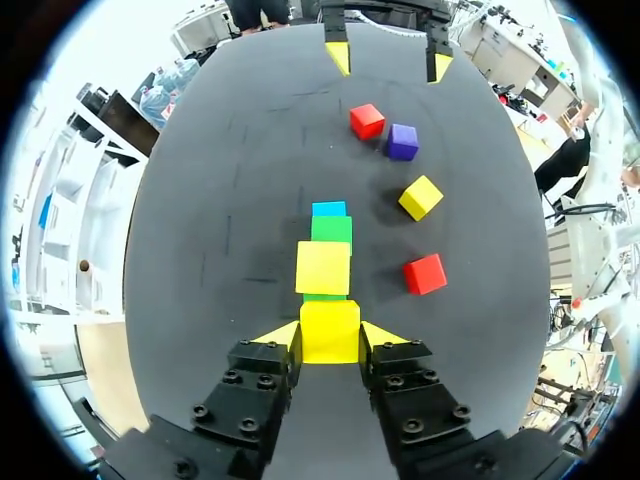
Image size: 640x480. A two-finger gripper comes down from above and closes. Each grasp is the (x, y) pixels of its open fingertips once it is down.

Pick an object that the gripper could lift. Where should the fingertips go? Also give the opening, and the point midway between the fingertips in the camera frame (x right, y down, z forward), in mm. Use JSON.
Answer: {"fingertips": [[393, 179], [438, 227]], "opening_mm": 71, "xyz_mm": [93, -45, 209]}

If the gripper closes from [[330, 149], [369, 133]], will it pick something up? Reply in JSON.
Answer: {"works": false, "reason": "finger_hits_object"}

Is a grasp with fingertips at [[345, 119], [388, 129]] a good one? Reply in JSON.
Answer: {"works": true}

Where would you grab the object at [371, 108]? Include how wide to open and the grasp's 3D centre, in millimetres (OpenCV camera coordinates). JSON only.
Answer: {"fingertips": [[336, 133], [392, 121]], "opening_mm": 77, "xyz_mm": [45, -148, 231]}

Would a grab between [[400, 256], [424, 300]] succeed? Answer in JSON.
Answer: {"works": true}

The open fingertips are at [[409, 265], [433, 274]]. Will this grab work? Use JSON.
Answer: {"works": false, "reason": "too_narrow"}

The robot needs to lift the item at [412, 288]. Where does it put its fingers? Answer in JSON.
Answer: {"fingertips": [[395, 283], [443, 266]]}

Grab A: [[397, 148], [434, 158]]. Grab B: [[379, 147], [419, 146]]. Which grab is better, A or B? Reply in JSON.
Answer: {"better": "B", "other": "finger_hits_object"}

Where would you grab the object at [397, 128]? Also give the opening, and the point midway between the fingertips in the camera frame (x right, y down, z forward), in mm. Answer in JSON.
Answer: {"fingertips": [[379, 144], [419, 149]], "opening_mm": 52, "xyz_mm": [84, -118, 223]}

